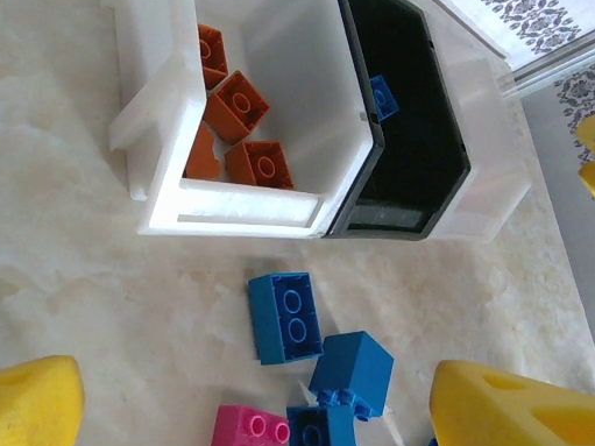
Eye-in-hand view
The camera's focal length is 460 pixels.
Before I do anything, I need to know how wide the blue lego at column 282, row 303 is. 37 millimetres
How far back from the lens is the blue lego at column 282, row 303? 254 millimetres
What distance separates the blue brick at column 321, row 431 from the camera? 240 millimetres
I want to know how far the blocky pink plastic lego at column 252, row 437 is from the camera. 213 millimetres
